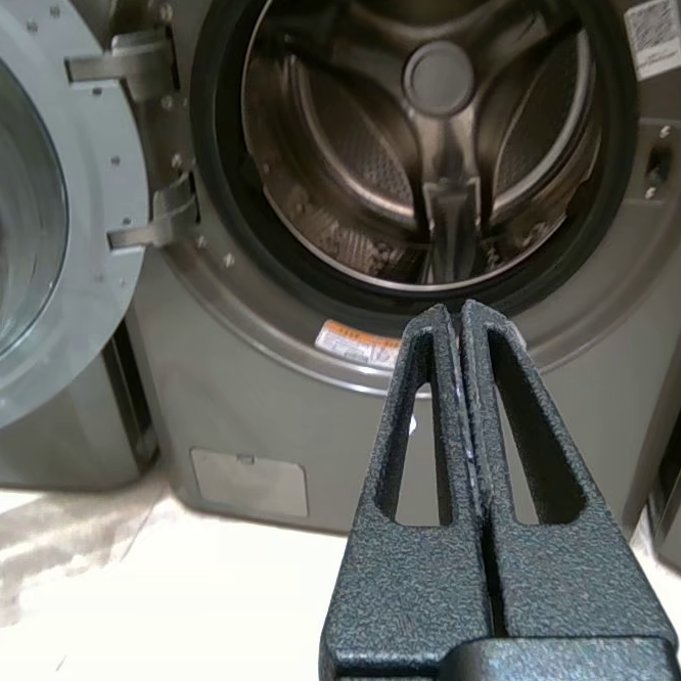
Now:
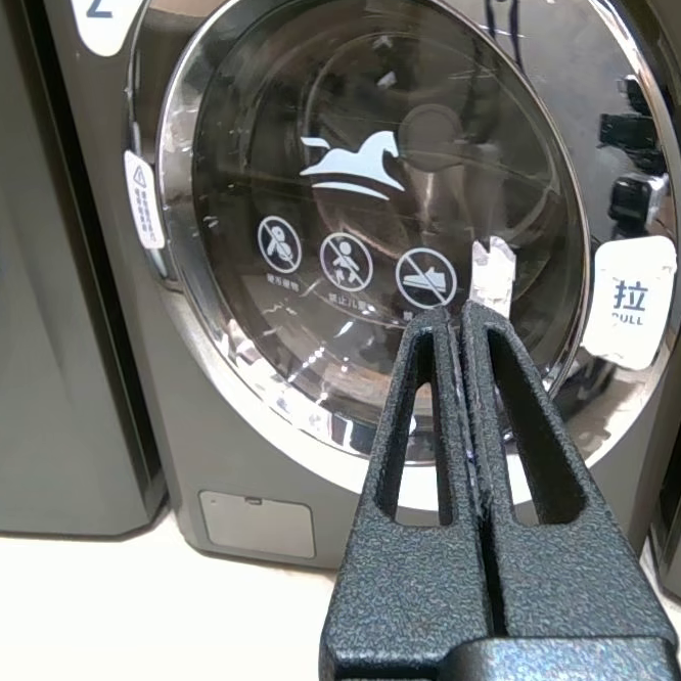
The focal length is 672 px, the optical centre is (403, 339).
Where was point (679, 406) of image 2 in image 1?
out of view
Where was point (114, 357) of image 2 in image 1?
hidden
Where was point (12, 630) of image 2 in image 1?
[1, 583]
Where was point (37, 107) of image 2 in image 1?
hidden
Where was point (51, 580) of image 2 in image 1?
[40, 533]
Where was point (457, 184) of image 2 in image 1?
[464, 132]
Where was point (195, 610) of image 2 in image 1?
[186, 567]
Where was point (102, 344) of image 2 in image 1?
hidden
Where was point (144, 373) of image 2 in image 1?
[133, 327]
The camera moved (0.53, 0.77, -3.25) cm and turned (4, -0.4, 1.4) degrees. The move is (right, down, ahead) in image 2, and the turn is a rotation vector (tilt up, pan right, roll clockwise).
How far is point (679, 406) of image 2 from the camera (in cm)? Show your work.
In image 1: out of view, so can't triangulate
Depth by eye ≈ 80.7 cm
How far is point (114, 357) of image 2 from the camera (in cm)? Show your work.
In image 1: hidden, so can't triangulate
Depth by eye ≈ 91.4 cm
